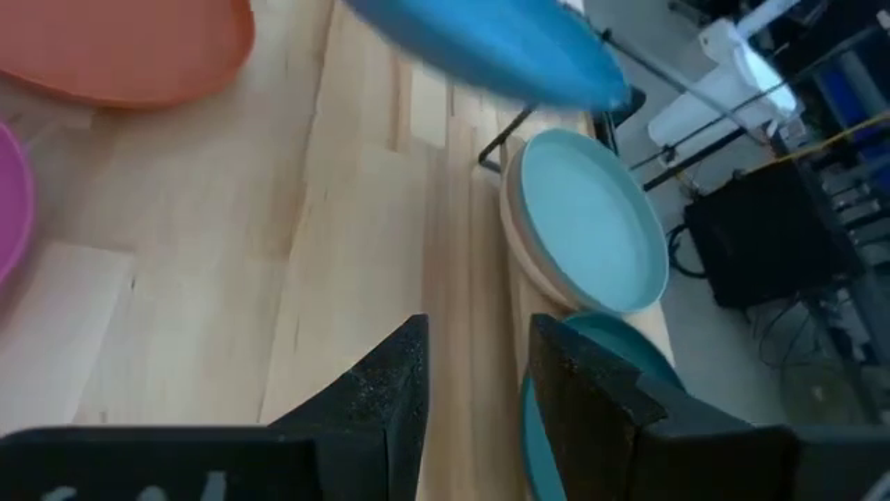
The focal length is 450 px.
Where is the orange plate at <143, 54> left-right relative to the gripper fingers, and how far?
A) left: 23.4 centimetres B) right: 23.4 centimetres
A
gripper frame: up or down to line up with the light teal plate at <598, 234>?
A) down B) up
A
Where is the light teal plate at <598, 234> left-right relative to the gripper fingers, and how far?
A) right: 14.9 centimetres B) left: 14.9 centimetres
A
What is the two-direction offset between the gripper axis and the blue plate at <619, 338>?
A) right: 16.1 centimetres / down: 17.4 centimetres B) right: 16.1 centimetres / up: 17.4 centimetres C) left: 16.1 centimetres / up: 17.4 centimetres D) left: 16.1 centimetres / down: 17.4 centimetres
A
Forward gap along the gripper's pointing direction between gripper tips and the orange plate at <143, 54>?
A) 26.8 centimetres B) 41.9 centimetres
A
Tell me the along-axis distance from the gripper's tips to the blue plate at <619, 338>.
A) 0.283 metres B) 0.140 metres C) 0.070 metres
A
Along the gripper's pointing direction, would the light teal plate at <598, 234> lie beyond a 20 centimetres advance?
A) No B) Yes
B
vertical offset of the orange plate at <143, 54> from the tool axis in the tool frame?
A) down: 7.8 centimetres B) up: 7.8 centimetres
B
